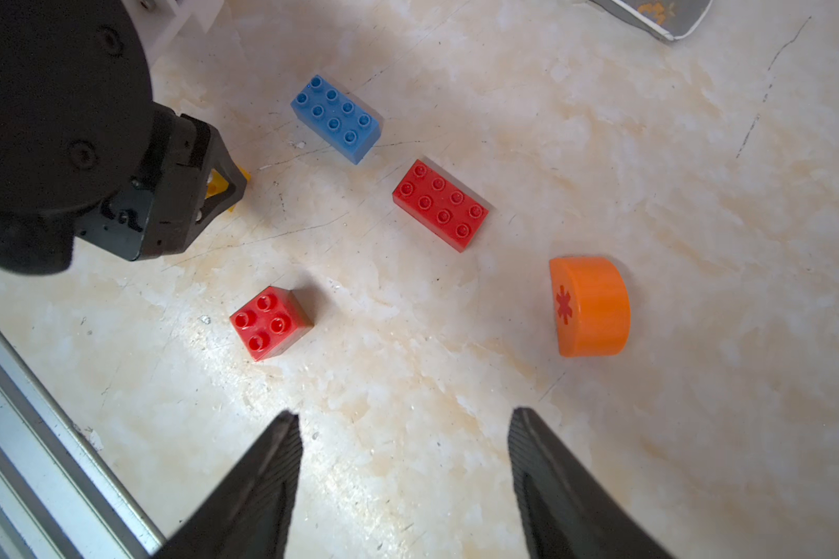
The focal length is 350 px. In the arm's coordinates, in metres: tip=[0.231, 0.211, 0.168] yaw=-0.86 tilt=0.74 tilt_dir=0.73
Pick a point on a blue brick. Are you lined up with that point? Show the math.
Blue brick: at (343, 124)
Where the gripper would land if lowered vertically: (406, 383)
Offset right in the image ≈ -0.049 m
Offset up in the image ≈ 0.176 m
Image right, in the arm's axes = (cos(yaw), sin(yaw)) = (cos(-0.86), sin(-0.86)) = (0.652, -0.758)
Image up, in the arm's axes = (-sin(yaw), cos(yaw)) = (0.758, 0.652)
Move = offset right × image right + offset up × image up = -0.049 × (0.652, -0.758) + 0.176 × (0.758, 0.652) = (0.101, 0.152) m
Target = tip + move = (0.231, 0.211) + (0.101, 0.152) = (0.332, 0.363) m
Length of the move = √(0.101² + 0.152²) = 0.182 m
Lined up (within 0.02 m)? 0.182 ≥ 0.02, so no
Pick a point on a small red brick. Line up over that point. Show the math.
Small red brick: at (444, 209)
Where the gripper would land if lowered vertically: (406, 383)
Offset right in the image ≈ 0.027 m
Offset up in the image ≈ 0.113 m
Image right, in the arm's axes = (cos(yaw), sin(yaw)) = (cos(-0.86), sin(-0.86)) = (0.652, -0.758)
Image up, in the arm's axes = (-sin(yaw), cos(yaw)) = (0.758, 0.652)
Move = offset right × image right + offset up × image up = 0.027 × (0.652, -0.758) + 0.113 × (0.758, 0.652) = (0.103, 0.053) m
Target = tip + move = (0.231, 0.211) + (0.103, 0.053) = (0.334, 0.264) m
Length of the move = √(0.103² + 0.053²) = 0.116 m
Lined up already (within 0.02 m)? 0.116 ≥ 0.02, so no
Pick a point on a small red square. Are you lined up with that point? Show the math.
Small red square: at (270, 322)
Where the gripper would land if lowered vertically: (406, 383)
Offset right in the image ≈ -0.084 m
Offset up in the image ≈ 0.036 m
Image right, in the arm's axes = (cos(yaw), sin(yaw)) = (cos(-0.86), sin(-0.86)) = (0.652, -0.758)
Image up, in the arm's axes = (-sin(yaw), cos(yaw)) = (0.758, 0.652)
Move = offset right × image right + offset up × image up = -0.084 × (0.652, -0.758) + 0.036 × (0.758, 0.652) = (-0.027, 0.087) m
Target = tip + move = (0.231, 0.211) + (-0.027, 0.087) = (0.204, 0.298) m
Length of the move = √((-0.027)² + 0.087²) = 0.091 m
Lined up (within 0.02 m)? 0.091 ≥ 0.02, so no
